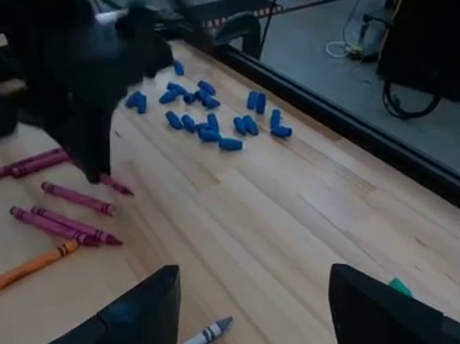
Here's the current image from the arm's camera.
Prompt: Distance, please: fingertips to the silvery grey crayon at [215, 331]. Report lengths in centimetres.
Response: 16.9 centimetres

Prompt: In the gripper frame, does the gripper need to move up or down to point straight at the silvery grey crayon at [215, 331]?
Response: down

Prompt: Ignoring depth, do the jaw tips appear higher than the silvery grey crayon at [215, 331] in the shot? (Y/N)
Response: Y

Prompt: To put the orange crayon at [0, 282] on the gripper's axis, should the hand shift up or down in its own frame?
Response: down

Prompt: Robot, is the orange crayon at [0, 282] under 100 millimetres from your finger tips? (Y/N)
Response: N

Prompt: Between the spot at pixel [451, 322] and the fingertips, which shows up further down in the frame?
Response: the spot at pixel [451, 322]

